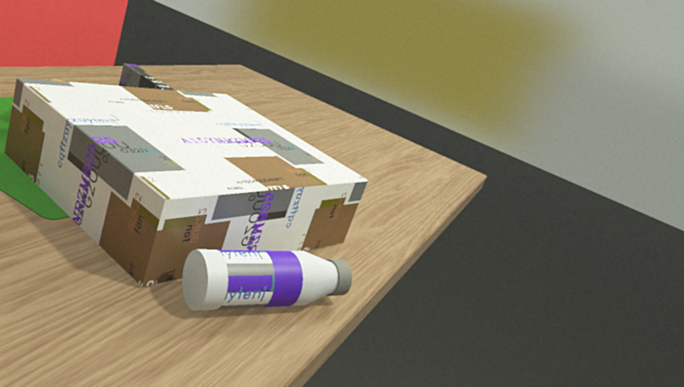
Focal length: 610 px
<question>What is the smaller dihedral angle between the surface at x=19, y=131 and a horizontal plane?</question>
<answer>90°</answer>
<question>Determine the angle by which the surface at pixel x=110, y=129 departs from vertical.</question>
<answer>90°</answer>
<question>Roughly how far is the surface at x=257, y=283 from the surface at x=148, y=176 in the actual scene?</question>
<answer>0.11 m</answer>
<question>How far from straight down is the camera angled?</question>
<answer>71°</answer>
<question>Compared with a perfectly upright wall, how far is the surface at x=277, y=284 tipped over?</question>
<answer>23°</answer>
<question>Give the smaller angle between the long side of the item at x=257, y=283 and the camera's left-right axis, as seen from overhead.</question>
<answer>33°</answer>
